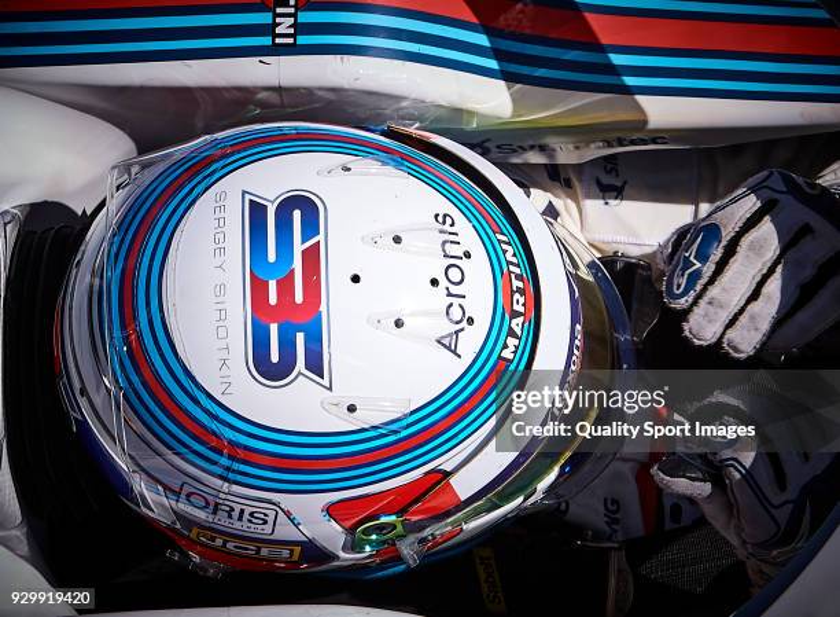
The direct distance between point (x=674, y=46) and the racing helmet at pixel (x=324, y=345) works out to 34.6 centimeters.
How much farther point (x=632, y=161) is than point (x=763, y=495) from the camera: 16.6 centimeters.
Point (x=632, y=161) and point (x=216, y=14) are 34.0 centimeters apart.
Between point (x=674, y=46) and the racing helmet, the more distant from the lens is point (x=674, y=46).
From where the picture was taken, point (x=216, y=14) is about 79.9 centimeters away.
